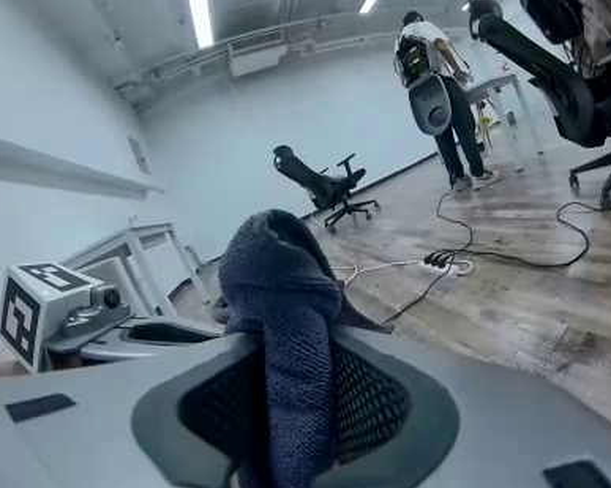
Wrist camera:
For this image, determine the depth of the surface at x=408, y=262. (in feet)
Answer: Around 3.9 ft
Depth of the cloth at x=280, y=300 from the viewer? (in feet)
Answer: Around 0.3 ft
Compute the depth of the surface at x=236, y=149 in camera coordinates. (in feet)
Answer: Around 11.1 ft
